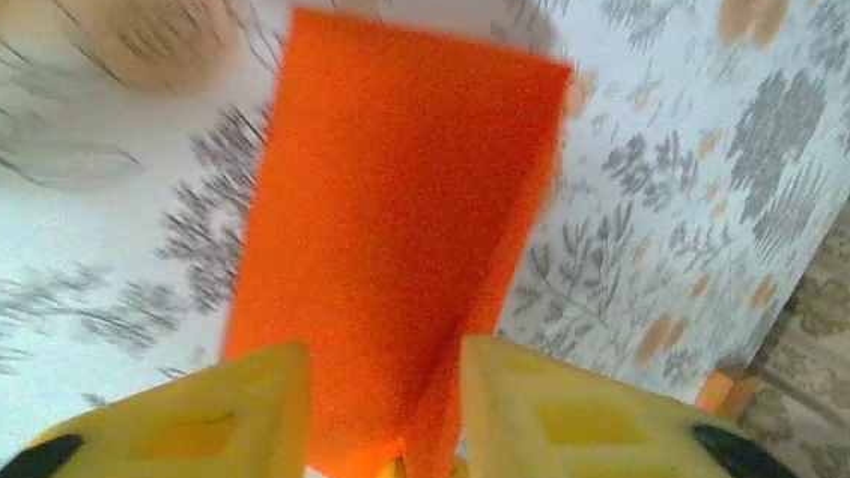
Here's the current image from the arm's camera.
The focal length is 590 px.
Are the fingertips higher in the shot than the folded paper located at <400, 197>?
no
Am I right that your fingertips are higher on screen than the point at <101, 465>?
yes
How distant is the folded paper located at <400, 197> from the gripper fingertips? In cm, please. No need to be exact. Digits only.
7
